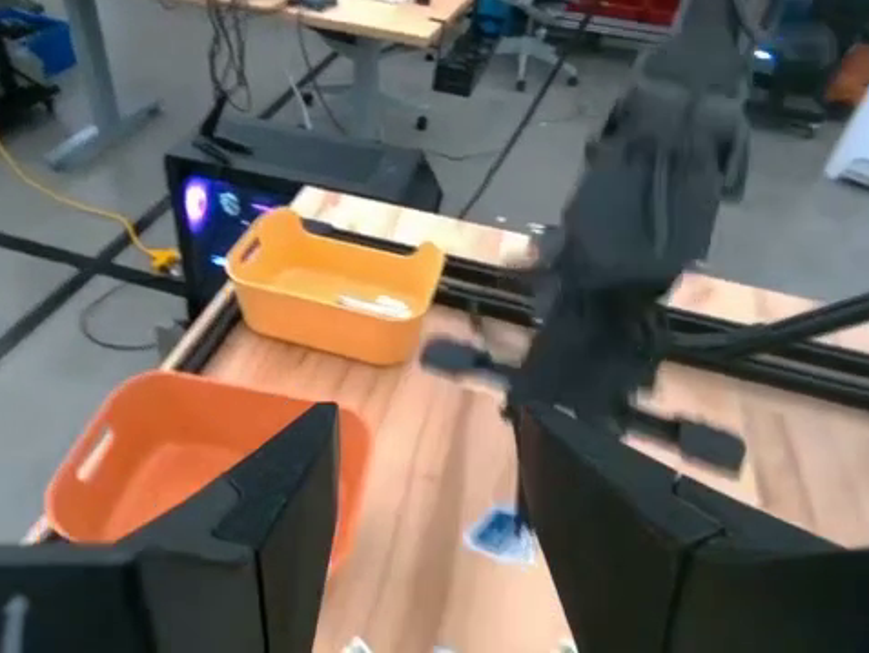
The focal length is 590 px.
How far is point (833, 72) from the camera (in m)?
3.309
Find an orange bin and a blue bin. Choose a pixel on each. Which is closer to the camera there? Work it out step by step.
Orange bin: at (312, 305), depth ≈ 55.3 cm
Blue bin: at (50, 42), depth ≈ 284.5 cm
Depths: 55.3 < 284.5
Answer: orange bin
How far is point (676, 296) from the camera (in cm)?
71.8
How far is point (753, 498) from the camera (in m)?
0.517
